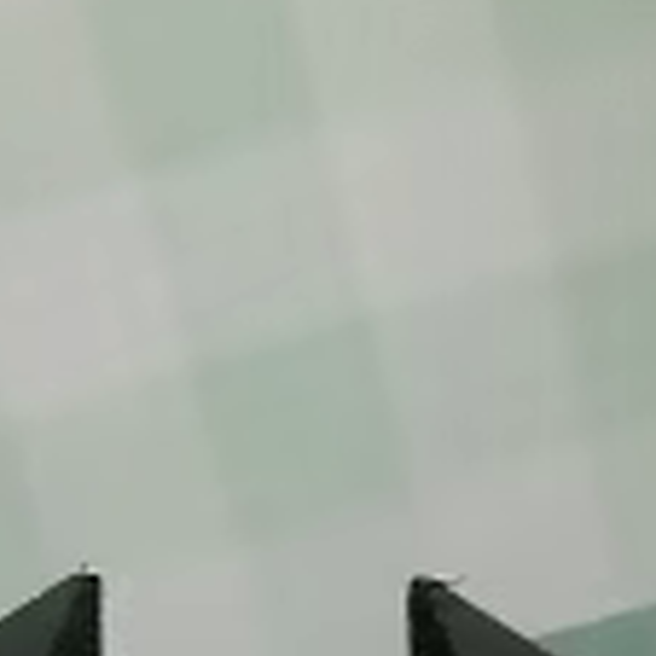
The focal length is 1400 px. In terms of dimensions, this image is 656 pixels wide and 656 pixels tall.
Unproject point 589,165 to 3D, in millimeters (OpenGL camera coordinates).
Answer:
(52, 32, -282)

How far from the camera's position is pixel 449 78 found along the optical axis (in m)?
0.276

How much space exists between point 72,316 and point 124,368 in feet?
0.048

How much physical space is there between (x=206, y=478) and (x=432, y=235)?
68 mm

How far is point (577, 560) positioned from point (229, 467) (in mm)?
77

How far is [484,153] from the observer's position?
0.279 meters

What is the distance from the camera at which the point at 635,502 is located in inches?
11.65

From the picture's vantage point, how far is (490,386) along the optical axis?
28.8cm

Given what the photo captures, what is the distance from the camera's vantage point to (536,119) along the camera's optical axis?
27.9 cm

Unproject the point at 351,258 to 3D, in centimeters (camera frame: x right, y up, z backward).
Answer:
(0.5, 1.4, -28.0)

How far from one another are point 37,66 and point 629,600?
165 mm

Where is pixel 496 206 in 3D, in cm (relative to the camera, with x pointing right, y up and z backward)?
(3.3, 2.4, -28.1)

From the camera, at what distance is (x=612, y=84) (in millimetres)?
279

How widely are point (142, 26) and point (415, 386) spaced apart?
89mm

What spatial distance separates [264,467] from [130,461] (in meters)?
0.027

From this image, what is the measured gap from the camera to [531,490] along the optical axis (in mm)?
293

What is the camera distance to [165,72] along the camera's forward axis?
10.64 inches

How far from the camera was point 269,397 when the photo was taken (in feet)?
0.932
